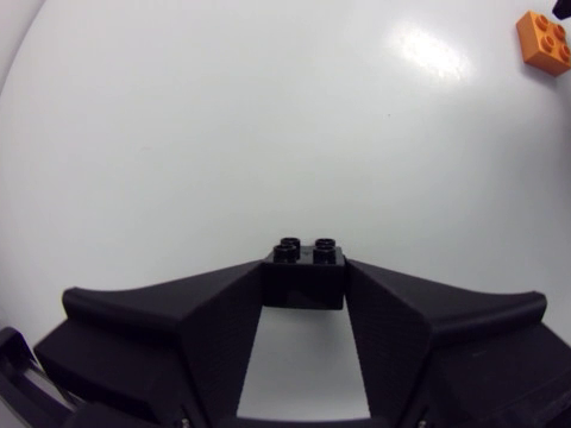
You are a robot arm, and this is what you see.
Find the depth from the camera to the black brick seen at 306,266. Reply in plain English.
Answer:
The camera sees the black brick seen at 306,266 at a depth of 0.097 meters.
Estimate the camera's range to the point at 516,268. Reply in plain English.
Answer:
Relative to the camera, the point at 516,268 sits at a depth of 0.108 meters.
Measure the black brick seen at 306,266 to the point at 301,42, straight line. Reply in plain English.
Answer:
distance from the black brick seen at 306,266 to the point at 301,42 is roughly 0.112 meters
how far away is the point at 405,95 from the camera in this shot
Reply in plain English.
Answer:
The scene depth at the point at 405,95 is 0.113 meters.
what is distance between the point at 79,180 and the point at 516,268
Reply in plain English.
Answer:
Measured point to point, the point at 79,180 and the point at 516,268 are 0.300 meters apart.
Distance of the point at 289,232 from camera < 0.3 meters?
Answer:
Yes.
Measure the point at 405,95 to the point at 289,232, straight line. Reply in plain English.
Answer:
The estimated distance from the point at 289,232 to the point at 405,95 is 0.089 meters.
